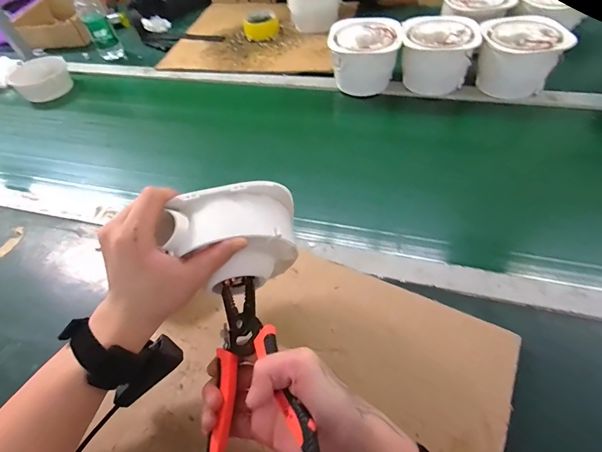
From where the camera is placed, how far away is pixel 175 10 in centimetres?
107.6

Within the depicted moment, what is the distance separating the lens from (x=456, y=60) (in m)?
0.646

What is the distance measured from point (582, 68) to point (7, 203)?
115.0 centimetres

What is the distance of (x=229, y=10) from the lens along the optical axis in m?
1.097

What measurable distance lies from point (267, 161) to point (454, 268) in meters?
0.402

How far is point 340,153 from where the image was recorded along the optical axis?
0.690 meters

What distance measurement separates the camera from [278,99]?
0.714m

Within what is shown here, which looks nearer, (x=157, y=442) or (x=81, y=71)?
(x=157, y=442)

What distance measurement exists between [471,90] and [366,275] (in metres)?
0.494

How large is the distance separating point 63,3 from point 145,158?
0.833 m

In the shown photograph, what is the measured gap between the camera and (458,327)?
0.395 m

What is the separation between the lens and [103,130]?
73.0 cm

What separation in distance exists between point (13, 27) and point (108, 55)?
0.289m

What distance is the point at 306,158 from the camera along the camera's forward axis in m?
0.694

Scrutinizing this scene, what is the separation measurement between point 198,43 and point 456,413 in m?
0.992

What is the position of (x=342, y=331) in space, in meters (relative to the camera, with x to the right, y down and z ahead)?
(0.049, 0.125, 0.412)

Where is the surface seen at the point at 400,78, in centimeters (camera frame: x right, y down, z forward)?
(21.1, -31.3, 74.3)

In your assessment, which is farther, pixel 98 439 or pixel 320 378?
pixel 98 439

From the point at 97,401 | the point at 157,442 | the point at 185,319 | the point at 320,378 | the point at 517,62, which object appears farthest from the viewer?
the point at 517,62

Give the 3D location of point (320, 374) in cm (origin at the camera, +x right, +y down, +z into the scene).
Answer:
(1.4, 10.5, 24.6)

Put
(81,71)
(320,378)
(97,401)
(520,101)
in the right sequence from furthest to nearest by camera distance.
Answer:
(81,71)
(520,101)
(97,401)
(320,378)

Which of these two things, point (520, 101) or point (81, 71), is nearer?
point (520, 101)

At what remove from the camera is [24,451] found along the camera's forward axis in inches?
11.51
